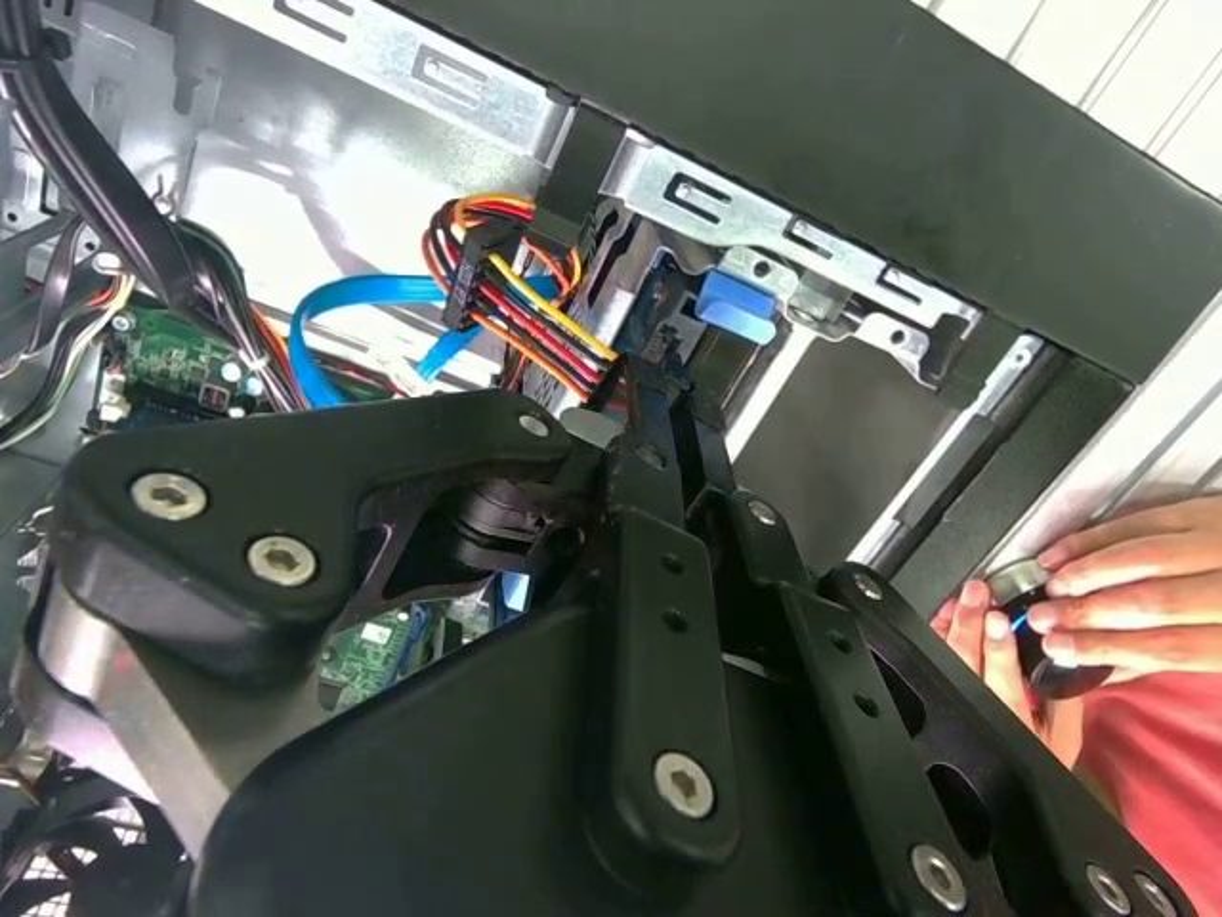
Prompt: How broad is the blue bracket at column 737, row 306?
Response: 0.011 m

Prompt: Next: overall length of the blue bracket at column 737, row 306.
Response: 0.017 m

